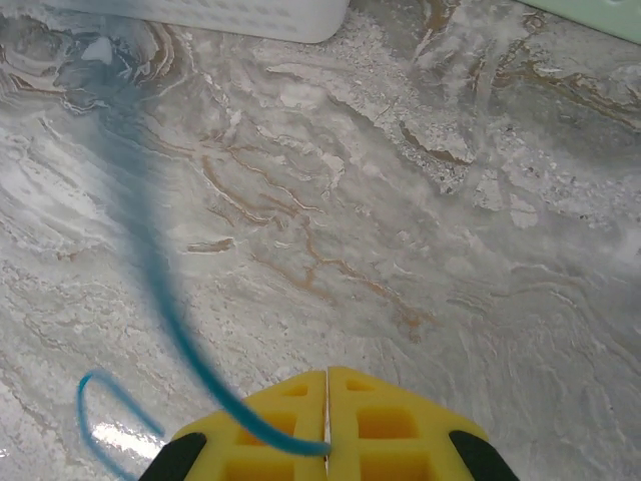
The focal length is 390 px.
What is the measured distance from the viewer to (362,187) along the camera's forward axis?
0.191 m

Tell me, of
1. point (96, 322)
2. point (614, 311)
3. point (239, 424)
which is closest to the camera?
point (239, 424)

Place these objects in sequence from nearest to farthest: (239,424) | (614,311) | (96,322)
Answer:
(239,424) → (614,311) → (96,322)

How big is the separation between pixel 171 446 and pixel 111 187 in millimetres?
186

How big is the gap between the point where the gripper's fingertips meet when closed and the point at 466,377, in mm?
96

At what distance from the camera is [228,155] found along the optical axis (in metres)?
0.206

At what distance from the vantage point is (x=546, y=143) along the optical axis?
0.601 feet

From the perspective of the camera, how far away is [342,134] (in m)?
0.199

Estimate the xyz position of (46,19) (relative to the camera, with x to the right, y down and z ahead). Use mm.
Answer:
(-176, -141, 247)

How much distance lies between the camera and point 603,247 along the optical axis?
6.65 inches

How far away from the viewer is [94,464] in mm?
177

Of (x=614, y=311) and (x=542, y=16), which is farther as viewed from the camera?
(x=542, y=16)

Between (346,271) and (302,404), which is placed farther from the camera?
(346,271)

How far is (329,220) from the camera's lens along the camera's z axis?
0.622ft

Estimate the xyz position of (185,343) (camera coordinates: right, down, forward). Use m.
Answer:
(-0.064, 0.048, 0.185)

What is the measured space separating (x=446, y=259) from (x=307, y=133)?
93 mm

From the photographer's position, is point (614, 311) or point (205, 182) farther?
point (205, 182)

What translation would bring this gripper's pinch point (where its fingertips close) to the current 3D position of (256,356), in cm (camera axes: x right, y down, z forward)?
(-3.1, 1.7, 8.6)

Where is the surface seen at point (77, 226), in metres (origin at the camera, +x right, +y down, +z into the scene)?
(-0.131, -0.008, 0.209)

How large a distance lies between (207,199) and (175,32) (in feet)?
0.362

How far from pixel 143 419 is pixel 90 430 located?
27 millimetres

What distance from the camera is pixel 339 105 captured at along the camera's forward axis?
0.203 metres

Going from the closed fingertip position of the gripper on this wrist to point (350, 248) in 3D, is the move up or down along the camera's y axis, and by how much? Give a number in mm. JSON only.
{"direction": "up", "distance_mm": 32}

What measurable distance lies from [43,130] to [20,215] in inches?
2.06

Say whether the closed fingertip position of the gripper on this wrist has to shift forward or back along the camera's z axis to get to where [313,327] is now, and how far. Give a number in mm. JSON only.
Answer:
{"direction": "forward", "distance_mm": 85}

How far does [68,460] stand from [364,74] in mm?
237

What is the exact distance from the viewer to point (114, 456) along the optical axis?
177 mm
